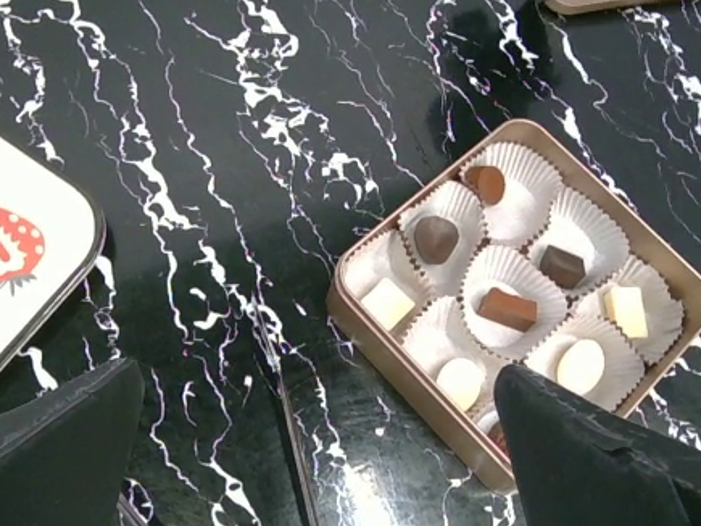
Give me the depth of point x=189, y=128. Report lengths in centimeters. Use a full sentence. Along the camera's viewing axis, point x=189, y=128 is 46.1 centimeters out.
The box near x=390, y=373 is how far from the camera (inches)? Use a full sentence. From the lens, the box near x=390, y=373 is about 15.6 inches away.
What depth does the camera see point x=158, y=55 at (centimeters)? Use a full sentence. Looking through the camera, point x=158, y=55 is about 48.1 centimeters away.
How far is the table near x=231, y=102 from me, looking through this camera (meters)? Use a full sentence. The distance between the lens and the table near x=231, y=102 is 0.474 meters.
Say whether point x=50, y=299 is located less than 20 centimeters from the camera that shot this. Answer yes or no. no
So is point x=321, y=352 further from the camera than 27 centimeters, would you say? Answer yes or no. yes
